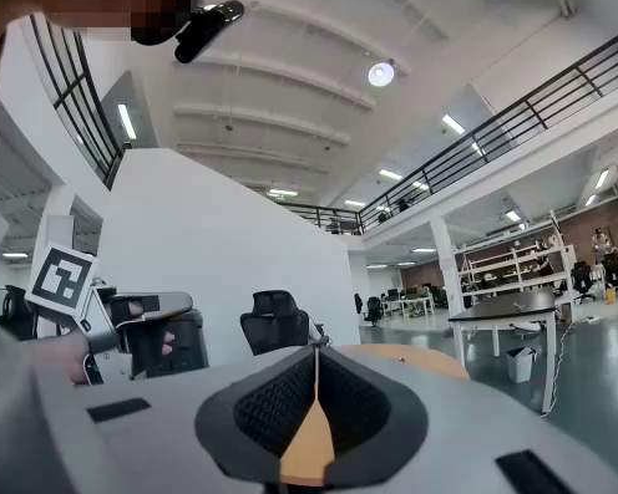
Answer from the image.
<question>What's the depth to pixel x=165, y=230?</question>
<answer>about 223.1 cm</answer>
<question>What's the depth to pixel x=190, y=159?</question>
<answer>about 266.9 cm</answer>
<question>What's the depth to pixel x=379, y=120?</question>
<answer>about 458.8 cm</answer>
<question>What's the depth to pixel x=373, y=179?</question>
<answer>about 648.9 cm</answer>
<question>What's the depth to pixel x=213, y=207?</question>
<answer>about 262.3 cm</answer>
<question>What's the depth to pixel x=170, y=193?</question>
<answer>about 239.7 cm</answer>
